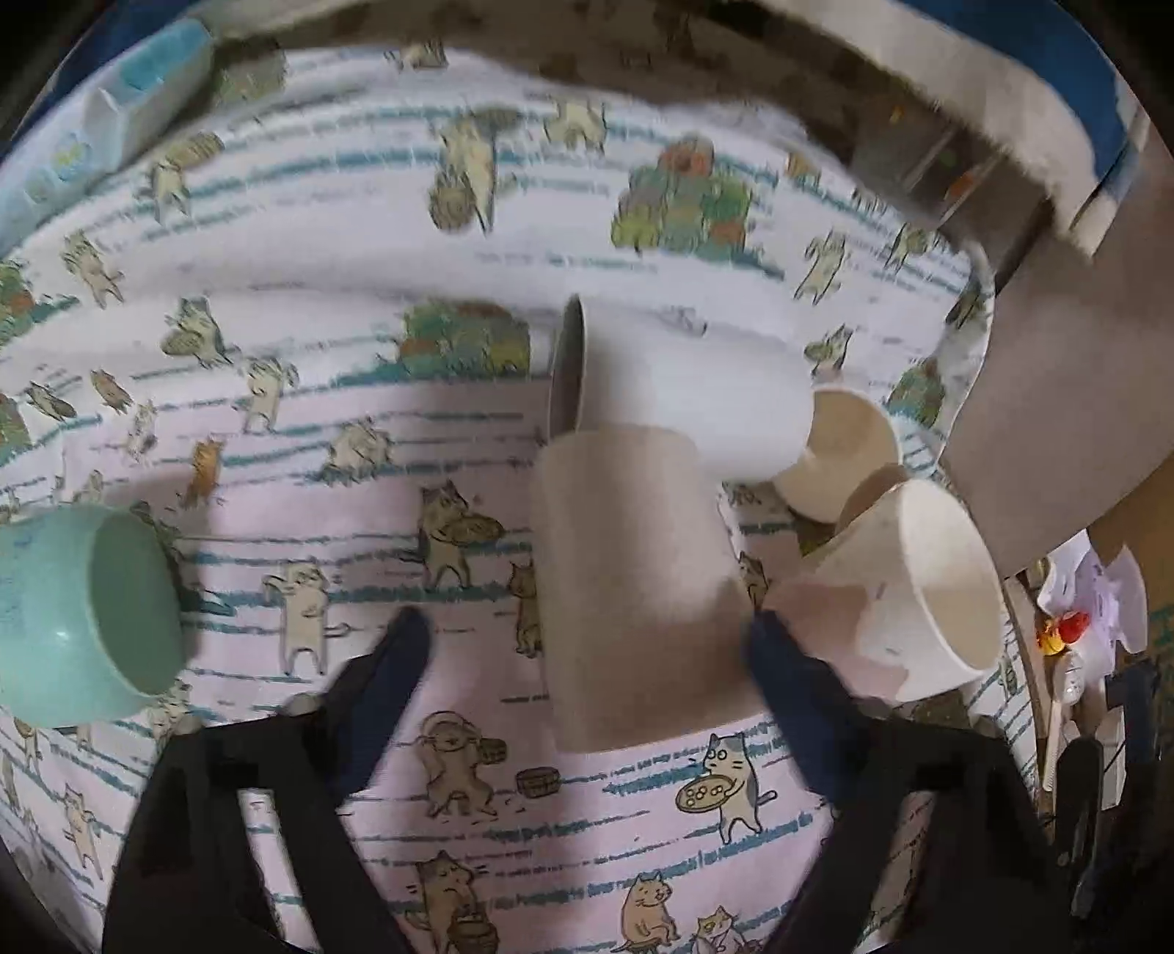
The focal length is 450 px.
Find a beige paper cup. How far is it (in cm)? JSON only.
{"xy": [642, 594], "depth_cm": 12.5}
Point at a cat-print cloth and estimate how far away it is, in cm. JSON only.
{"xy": [283, 343], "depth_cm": 18.8}
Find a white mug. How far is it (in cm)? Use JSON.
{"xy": [731, 389], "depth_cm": 17.4}
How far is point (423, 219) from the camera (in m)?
0.150
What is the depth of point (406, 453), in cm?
20.5
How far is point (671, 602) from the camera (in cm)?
12.4
